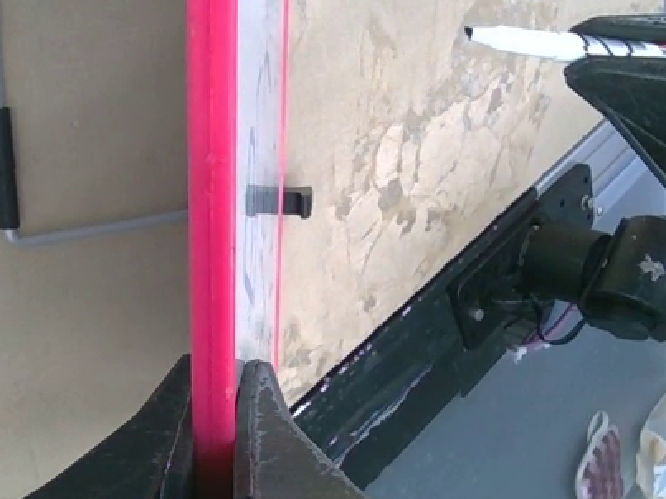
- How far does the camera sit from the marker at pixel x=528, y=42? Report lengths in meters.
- ~0.25 m.
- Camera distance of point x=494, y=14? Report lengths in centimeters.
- ~53 cm.
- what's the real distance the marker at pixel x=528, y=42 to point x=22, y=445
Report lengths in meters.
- ~0.29 m.
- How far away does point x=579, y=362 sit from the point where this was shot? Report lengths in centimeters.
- ~77 cm.
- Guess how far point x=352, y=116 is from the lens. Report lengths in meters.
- ~0.45 m.
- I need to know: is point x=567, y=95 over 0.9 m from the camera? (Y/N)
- N.
